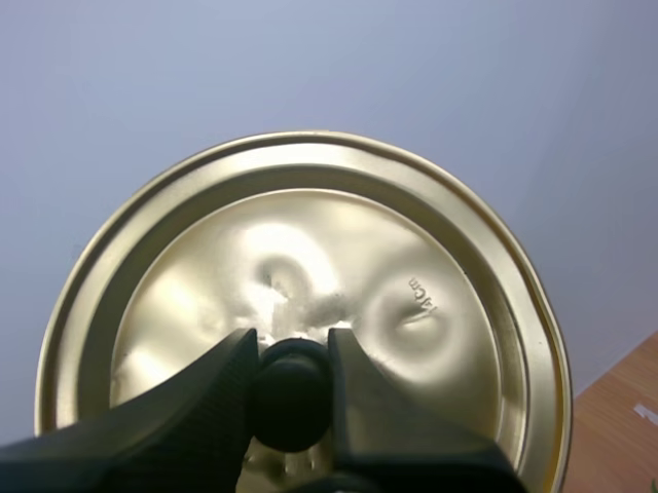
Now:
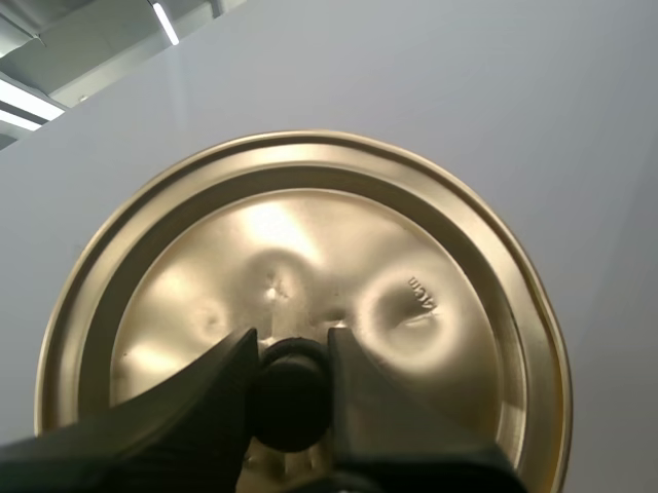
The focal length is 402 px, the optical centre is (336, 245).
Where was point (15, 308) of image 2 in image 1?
out of view
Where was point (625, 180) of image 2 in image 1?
[571, 76]
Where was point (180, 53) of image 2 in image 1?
out of view
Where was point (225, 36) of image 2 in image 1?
out of view
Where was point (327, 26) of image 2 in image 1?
out of view
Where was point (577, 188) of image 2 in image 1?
[522, 83]
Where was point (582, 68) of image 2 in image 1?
out of view
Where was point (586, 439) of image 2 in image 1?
hidden
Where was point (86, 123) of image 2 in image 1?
out of view
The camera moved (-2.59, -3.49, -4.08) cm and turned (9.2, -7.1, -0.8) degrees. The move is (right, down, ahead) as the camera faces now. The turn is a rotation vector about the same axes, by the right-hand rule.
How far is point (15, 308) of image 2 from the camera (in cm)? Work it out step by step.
In image 1: out of view, so can't triangulate
Depth ≈ 35.0 cm
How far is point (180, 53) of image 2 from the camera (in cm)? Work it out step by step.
In image 1: out of view, so can't triangulate
Depth ≈ 36.7 cm
